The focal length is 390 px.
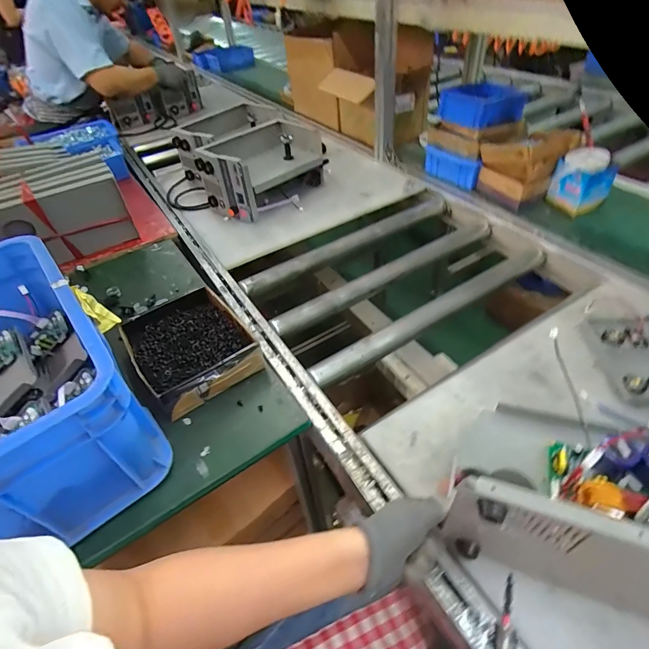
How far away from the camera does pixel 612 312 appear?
65.3 centimetres

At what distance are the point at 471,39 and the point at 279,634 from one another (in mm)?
1428

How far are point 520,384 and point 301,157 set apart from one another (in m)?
0.79

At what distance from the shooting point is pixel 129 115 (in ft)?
4.99

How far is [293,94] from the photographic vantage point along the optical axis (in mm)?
1572

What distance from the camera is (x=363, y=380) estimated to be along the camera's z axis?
50.80 inches

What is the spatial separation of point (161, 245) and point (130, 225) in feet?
0.26

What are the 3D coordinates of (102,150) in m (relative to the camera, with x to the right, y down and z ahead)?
(-0.677, -0.531, 1.187)

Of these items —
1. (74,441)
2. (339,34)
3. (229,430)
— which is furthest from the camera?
(339,34)

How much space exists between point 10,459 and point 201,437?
0.24m

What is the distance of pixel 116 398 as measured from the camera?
0.41 meters

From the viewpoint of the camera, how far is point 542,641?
37.3 centimetres

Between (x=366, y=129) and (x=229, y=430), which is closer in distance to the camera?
(x=229, y=430)

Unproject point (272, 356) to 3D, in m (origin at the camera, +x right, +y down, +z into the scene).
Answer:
(-0.090, 0.056, 0.674)

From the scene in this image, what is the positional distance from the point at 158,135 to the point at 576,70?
165.4cm

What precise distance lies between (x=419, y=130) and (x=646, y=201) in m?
0.69

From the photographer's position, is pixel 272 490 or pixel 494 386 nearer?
pixel 494 386

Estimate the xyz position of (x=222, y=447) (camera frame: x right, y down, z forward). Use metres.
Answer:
(-0.145, 0.174, 0.552)

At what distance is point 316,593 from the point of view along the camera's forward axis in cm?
35.0

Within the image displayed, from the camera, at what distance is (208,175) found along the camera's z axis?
38.66 inches

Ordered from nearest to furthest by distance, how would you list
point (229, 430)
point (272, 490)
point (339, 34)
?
1. point (229, 430)
2. point (272, 490)
3. point (339, 34)

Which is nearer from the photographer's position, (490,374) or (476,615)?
(476,615)

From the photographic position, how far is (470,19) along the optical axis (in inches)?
32.72
